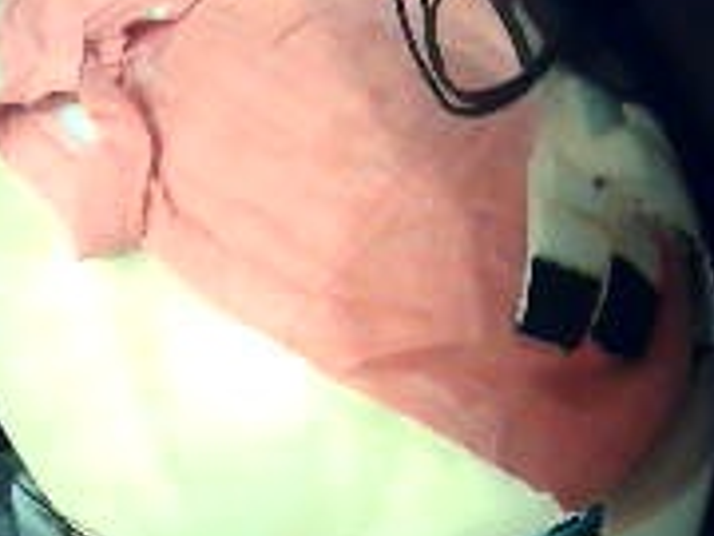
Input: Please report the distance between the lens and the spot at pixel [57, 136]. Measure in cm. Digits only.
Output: 12.7
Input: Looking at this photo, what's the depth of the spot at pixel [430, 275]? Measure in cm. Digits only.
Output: 13.8
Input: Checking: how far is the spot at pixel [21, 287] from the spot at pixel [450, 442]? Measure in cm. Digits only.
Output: 31.4
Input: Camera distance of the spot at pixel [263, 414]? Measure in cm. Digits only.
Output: 14.6
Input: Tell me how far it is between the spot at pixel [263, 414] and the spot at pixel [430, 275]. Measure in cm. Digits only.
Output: 10.9
